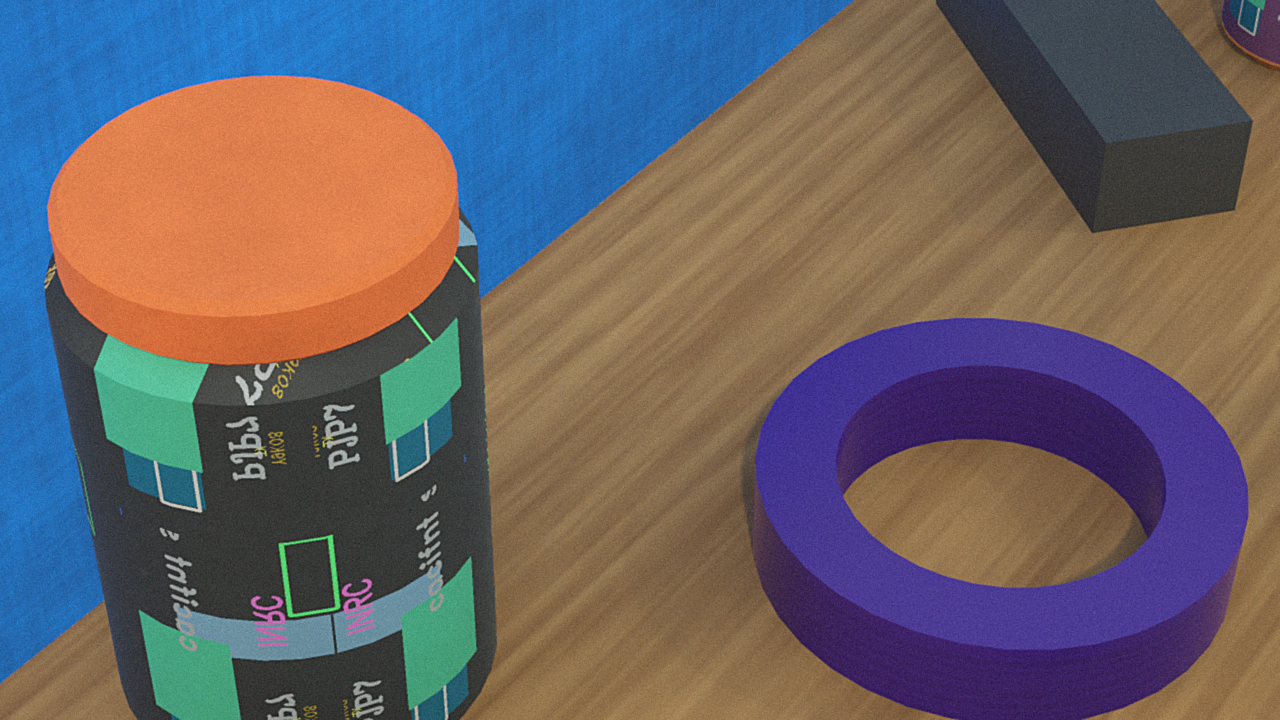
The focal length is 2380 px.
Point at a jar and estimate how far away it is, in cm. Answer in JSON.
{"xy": [278, 404], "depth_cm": 43.3}
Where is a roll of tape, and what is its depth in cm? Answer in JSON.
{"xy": [980, 628], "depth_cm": 51.1}
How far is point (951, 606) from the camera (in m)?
0.517
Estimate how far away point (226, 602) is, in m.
0.466
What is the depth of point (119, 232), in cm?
43.9
